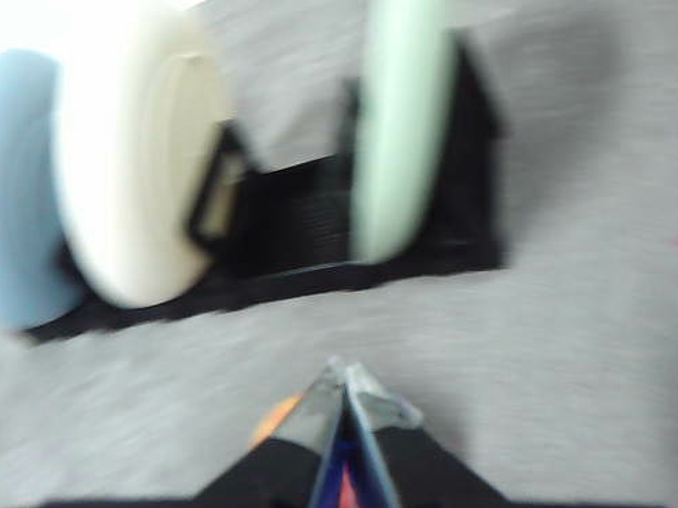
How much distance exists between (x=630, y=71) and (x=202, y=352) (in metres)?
0.321

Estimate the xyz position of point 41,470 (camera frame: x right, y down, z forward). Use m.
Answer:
(-0.197, 0.144, 0.412)

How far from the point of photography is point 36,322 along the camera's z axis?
43.8 cm

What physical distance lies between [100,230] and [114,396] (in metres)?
0.161

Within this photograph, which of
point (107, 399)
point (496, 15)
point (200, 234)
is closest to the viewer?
point (200, 234)

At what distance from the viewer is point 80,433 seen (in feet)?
1.364

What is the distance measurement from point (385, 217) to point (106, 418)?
0.859ft

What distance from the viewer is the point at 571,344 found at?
288 millimetres

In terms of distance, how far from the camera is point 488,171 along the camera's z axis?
0.356 metres

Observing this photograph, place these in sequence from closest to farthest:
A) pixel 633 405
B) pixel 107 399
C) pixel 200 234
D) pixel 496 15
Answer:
pixel 633 405, pixel 200 234, pixel 107 399, pixel 496 15

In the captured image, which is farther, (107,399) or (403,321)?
(107,399)

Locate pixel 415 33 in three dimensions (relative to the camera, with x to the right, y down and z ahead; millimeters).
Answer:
(29, -82, 231)

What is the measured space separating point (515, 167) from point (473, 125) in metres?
0.050

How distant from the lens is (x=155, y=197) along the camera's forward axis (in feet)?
1.092

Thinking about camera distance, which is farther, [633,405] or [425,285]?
[425,285]

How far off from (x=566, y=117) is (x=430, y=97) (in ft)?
0.556

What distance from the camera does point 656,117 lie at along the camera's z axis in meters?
0.344

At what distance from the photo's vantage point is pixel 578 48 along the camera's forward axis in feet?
1.345

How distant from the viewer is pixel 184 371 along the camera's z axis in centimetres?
40.4

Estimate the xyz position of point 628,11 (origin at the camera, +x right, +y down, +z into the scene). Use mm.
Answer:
(190, -160, 408)

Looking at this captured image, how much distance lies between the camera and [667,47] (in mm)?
372

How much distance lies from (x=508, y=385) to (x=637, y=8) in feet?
0.903

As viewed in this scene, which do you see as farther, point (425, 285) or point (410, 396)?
point (425, 285)
